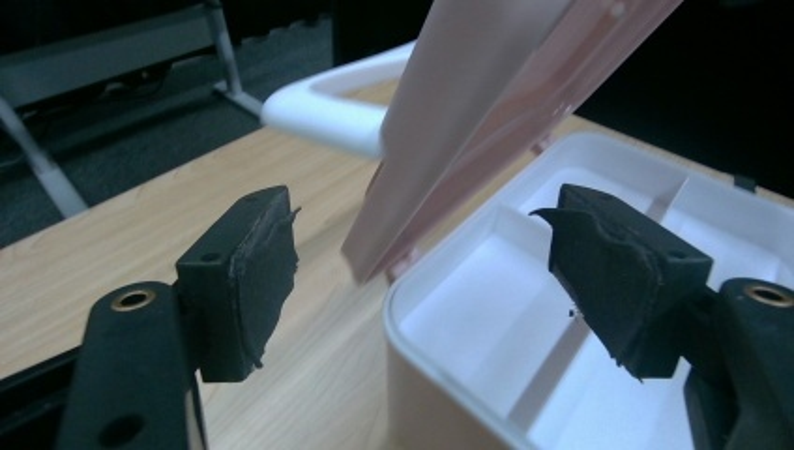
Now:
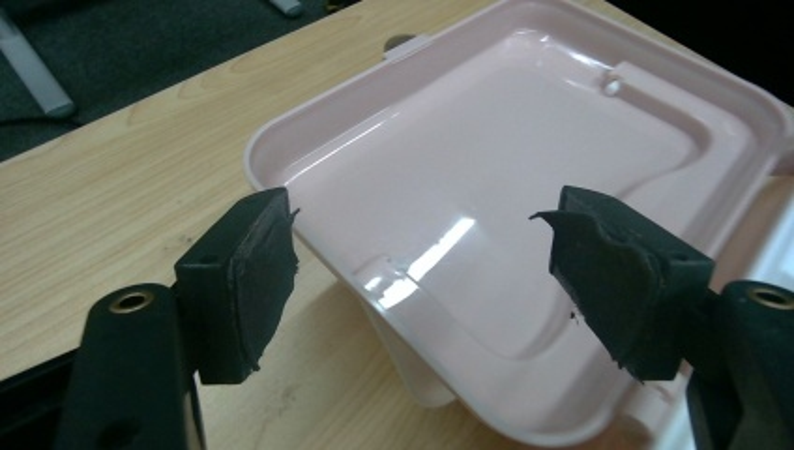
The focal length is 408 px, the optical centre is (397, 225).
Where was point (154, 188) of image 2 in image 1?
[152, 236]
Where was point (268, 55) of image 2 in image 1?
[241, 145]
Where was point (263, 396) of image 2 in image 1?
hidden
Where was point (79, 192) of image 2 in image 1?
[99, 242]
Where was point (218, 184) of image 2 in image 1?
[198, 230]
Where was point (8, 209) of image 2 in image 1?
[49, 257]
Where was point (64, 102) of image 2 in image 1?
hidden
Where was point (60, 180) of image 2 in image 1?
[86, 236]
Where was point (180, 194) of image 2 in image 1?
[170, 238]
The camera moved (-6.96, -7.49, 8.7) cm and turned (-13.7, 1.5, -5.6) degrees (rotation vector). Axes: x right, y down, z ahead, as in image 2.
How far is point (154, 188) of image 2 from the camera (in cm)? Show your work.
In image 1: (152, 236)
Lens distortion: small
With the camera's turn undone = (152, 236) rotated by (13.7, -1.5, 5.6) degrees = (135, 111)
Shift in y = 111 − 188 = -77 px
Pixels from centre = 111 − 225 = -114 px
Depth = (focal length × move down − pixels from centre × move ahead) / shift = (408 × (-7.49) − (-114) × 8.7) / (-77) = (-3055.92 − (-991.8)) / (-77) = -2064.12 / (-77) = 26.8 cm
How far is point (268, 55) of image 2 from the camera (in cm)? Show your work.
In image 1: (241, 145)
Lens distortion: small
With the camera's turn undone = (241, 145) rotated by (13.7, -1.5, 5.6) degrees = (229, 18)
Shift in x = 229 − 268 = -39 px
Pixels from centre = 229 − 397 = -168 px
Depth = (focal length × move right − pixels from centre × move ahead) / shift = (408 × (-6.96) − (-168) × 8.7) / (-39) = (-2839.68 − (-1461.6)) / (-39) = -1378.08 / (-39) = 35.3 cm
